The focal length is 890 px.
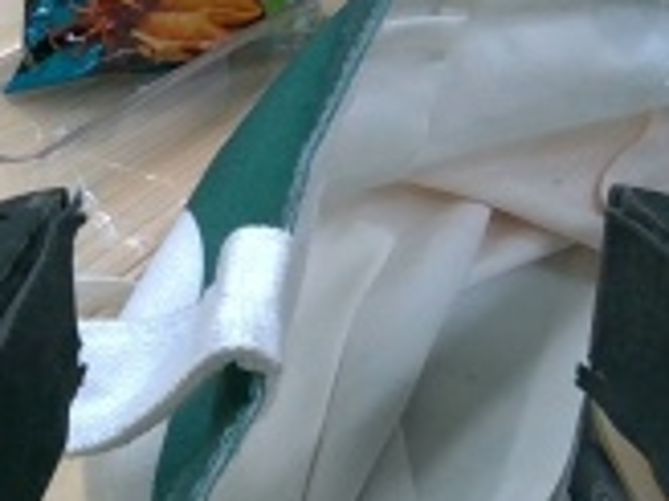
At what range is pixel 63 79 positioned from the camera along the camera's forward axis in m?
0.382

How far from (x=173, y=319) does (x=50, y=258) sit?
5.4 centimetres

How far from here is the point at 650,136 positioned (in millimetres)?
329

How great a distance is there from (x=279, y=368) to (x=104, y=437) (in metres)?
0.030

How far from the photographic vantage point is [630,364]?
100mm

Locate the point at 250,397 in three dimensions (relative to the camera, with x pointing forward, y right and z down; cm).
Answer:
(13.0, -1.2, 2.1)

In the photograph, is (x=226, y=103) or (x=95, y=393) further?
(x=226, y=103)

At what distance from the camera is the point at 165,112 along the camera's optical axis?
1.274 ft

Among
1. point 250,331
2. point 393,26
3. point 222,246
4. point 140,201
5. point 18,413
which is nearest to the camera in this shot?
point 18,413

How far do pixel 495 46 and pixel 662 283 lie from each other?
193 mm

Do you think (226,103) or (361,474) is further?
(226,103)

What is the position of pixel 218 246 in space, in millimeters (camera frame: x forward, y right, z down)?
(155, -21, -1)

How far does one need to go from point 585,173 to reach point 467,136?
6.4cm

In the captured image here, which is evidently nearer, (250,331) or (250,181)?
(250,331)

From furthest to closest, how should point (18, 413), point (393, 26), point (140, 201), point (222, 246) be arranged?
point (140, 201) → point (393, 26) → point (222, 246) → point (18, 413)

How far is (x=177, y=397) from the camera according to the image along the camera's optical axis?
130mm

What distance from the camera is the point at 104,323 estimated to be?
151 mm

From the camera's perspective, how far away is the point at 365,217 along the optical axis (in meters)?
0.339

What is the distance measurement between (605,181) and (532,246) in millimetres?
36

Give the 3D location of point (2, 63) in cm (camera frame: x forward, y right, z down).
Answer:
(41.3, -16.1, -9.1)

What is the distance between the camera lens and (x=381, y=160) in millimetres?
283

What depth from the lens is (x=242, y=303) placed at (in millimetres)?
130

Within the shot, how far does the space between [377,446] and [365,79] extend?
0.111 metres
